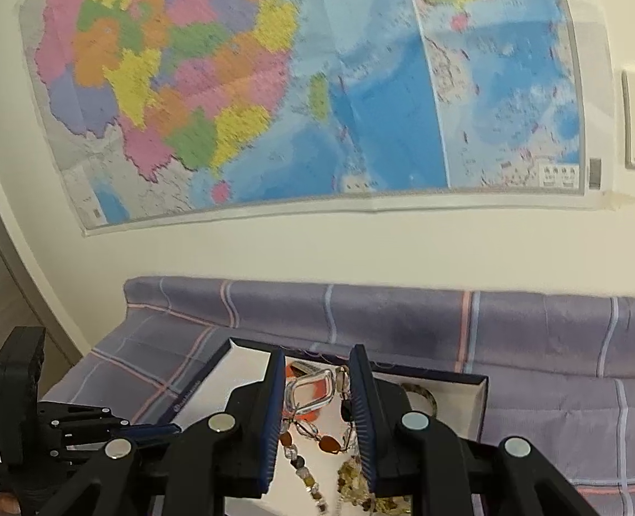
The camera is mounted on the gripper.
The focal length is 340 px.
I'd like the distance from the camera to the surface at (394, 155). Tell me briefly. The depth of the surface at (394, 155) is 0.303 metres.
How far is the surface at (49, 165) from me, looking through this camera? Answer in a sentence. The distance between the camera and the surface at (49, 165) comes out to 0.617 metres.
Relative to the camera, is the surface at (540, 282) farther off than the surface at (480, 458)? Yes.
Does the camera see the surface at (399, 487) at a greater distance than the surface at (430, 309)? No.
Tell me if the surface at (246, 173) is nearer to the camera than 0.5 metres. Yes.
